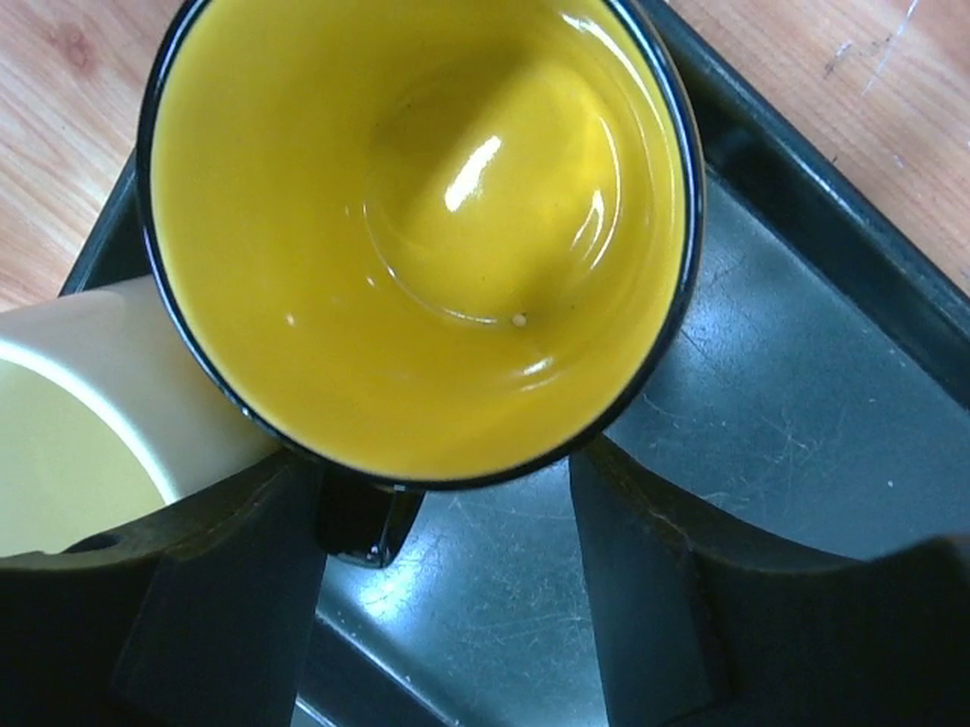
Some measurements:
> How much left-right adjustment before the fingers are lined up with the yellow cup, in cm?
0.8 left
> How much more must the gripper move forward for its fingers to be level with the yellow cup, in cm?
3.8
